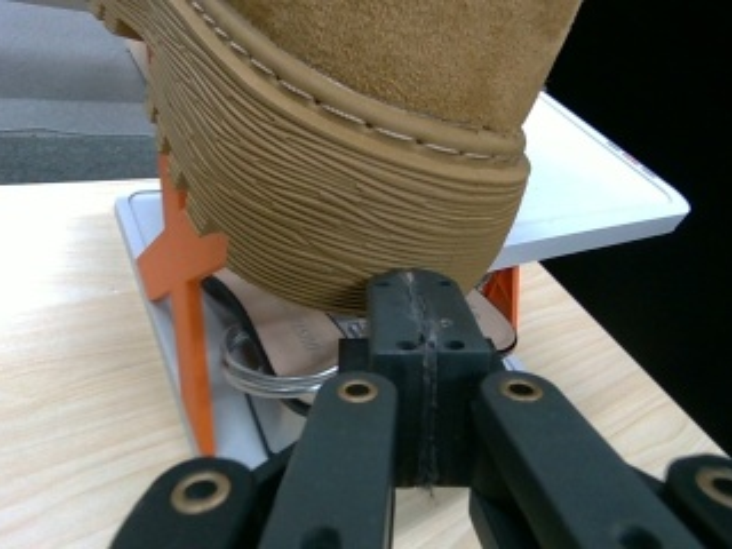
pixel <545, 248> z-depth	19.3 cm.
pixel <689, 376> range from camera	94.7 cm.
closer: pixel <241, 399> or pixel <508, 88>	Pixel <508, 88>.
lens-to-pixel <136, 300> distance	31.9 cm.
